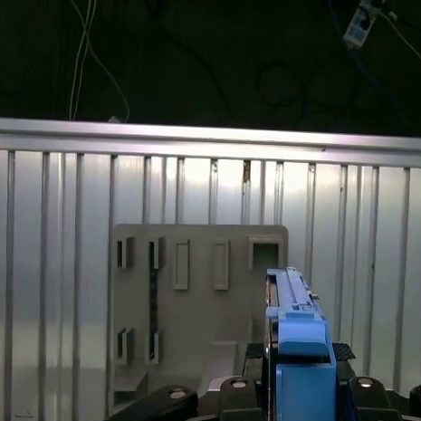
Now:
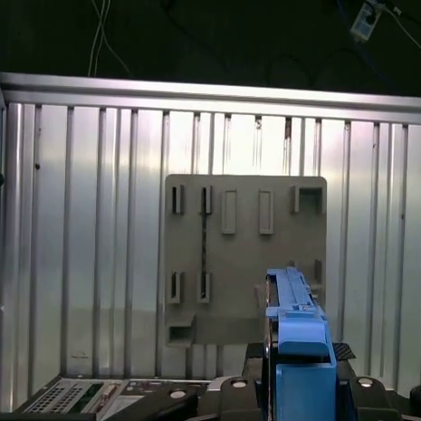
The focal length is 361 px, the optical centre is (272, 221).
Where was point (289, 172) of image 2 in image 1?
[248, 220]
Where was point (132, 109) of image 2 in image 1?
[78, 153]
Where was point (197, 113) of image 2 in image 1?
[148, 157]
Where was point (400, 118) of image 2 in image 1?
[370, 159]
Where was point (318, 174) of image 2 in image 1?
[279, 222]
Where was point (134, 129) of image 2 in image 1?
[80, 175]
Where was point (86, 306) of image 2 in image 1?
[31, 363]
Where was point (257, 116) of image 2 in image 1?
[213, 159]
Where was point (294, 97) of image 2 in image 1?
[254, 138]
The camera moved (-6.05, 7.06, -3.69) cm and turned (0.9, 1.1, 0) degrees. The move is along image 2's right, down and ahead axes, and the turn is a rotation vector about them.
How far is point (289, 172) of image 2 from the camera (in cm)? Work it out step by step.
In image 1: (248, 220)
Lens distortion: small
With the camera's turn undone = (248, 220) rotated by (-0.9, -1.1, 0) degrees = (241, 226)
Disparity in y = 226 - 172 = 54 px
Pixels from centre = 226 - 221 = 5 px
Depth = (focal length · move down - pixels from centre · move ahead) / disparity = (361 · 7.06 - 5 · (-3.69)) / 54 = (2548.66 - (-18.45)) / 54 = 2567.11 / 54 = 47.5 cm
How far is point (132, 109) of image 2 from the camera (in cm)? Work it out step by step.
In image 1: (78, 153)
Lens distortion: small
With the camera's turn undone = (78, 153) rotated by (-0.9, -1.1, 0) degrees = (70, 158)
Disparity in x = 70 - 132 = -62 px
Pixels from centre = 70 - 272 = -202 px
Depth = (focal length · move right - pixels from centre · move ahead) / disparity = (361 · (-6.05) - (-202) · (-3.69)) / (-62) = (-2184.05 - 745.38) / (-62) = -2929.43 / (-62) = 47.2 cm
